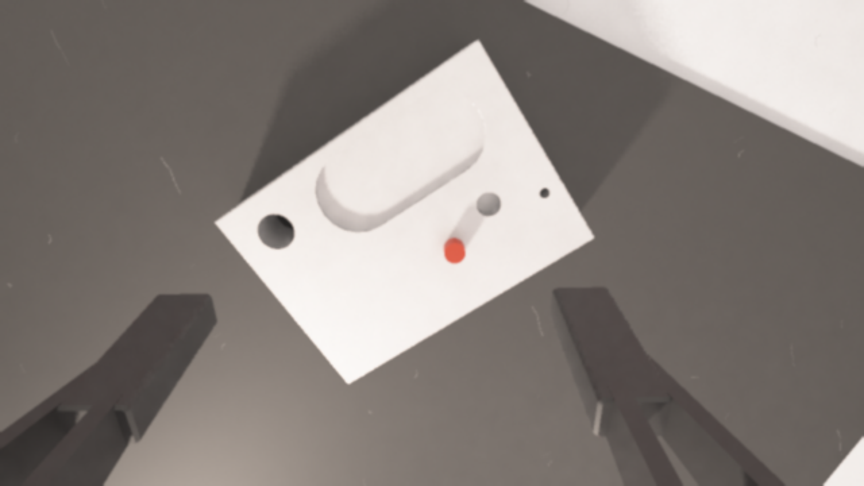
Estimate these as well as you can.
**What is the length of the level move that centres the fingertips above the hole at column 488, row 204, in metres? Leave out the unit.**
0.03

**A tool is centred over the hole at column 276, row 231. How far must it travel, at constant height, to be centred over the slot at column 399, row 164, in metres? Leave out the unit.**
0.06

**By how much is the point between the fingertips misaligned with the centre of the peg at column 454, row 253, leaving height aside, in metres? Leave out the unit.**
0.03

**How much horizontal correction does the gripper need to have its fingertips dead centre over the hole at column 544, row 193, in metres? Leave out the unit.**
0.05

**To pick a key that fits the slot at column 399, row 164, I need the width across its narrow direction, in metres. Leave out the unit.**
0.03

